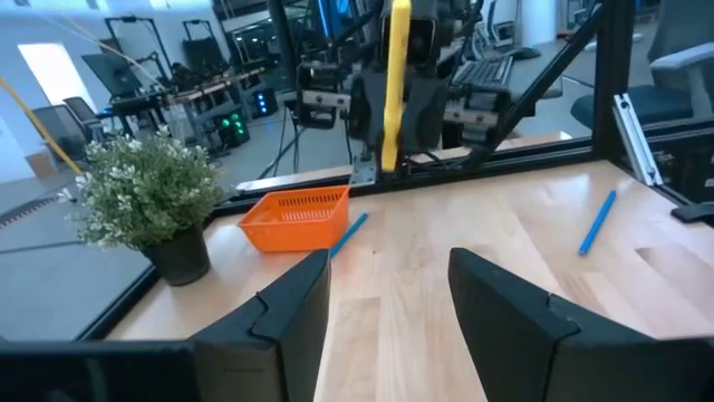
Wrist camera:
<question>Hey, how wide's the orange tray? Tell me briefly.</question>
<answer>The breadth of the orange tray is about 15.9 cm.</answer>
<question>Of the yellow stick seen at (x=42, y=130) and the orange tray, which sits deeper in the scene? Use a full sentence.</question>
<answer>When the yellow stick seen at (x=42, y=130) and the orange tray are compared by camera distance, the farther is the yellow stick.</answer>
